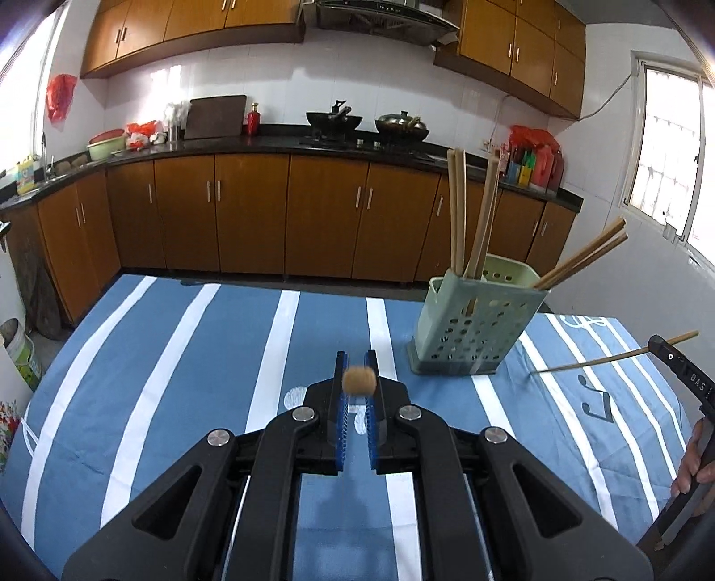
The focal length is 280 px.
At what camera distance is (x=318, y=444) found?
0.065 metres

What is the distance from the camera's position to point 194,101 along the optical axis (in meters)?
1.240

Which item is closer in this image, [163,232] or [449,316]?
[449,316]

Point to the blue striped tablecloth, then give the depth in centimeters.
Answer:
(187, 357), 27.5 centimeters

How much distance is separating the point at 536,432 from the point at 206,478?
0.350 m

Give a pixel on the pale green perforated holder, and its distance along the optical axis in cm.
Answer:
(478,326), 27.6 cm

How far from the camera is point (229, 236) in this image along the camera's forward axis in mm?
1315

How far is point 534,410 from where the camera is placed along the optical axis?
0.910ft

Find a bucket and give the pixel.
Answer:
(20,353)

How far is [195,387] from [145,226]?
57.07 inches

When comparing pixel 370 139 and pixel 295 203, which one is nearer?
pixel 295 203

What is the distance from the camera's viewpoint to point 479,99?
1.486 meters

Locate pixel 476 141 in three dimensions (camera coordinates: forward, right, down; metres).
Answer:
(1.667, 0.870, -1.081)

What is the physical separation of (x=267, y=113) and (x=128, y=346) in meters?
1.701

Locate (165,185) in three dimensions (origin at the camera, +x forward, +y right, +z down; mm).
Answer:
(1090, -978, -538)

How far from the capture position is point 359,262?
4.951 feet

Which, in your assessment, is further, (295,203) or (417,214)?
(417,214)

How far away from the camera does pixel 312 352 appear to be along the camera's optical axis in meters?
0.322

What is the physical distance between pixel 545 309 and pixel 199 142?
256.4 cm

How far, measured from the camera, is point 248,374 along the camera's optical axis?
0.908 ft

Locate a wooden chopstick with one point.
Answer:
[357,380]
